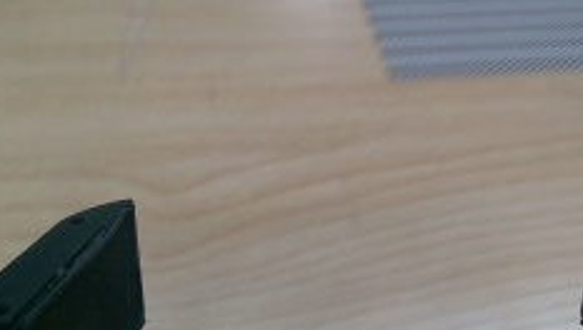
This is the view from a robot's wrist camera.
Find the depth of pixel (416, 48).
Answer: 9.1 inches
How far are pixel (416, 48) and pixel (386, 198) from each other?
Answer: 3.3 inches
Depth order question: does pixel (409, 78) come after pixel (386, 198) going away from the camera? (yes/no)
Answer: Yes
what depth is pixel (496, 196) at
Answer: 7.1 inches
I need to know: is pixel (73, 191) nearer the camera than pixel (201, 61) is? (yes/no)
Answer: Yes
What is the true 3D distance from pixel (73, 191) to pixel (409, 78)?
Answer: 5.2 inches
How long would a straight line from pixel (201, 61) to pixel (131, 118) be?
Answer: 1.6 inches
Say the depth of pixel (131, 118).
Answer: 8.0 inches
